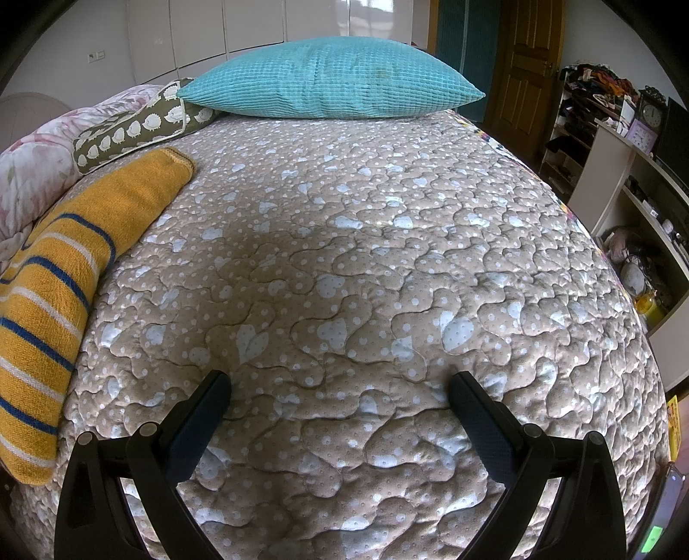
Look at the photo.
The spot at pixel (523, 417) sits 3.3in from the camera.
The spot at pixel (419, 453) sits 3.2in from the camera.
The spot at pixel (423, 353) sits 4.0in from the camera.
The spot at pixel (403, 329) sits 4.3in from the camera.
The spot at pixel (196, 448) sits 2.6in from the camera.
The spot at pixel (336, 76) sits 9.1in from the camera.
